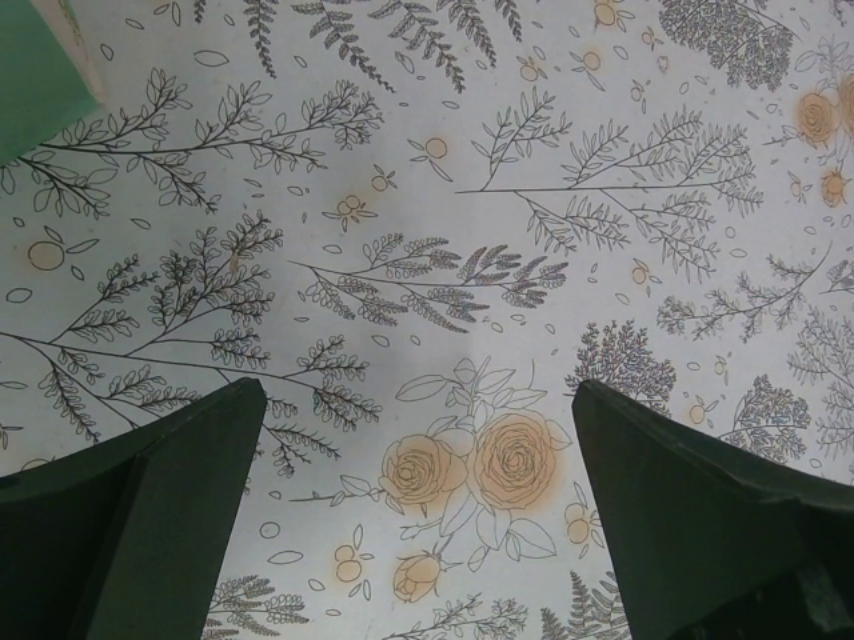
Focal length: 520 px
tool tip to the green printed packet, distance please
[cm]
12.9
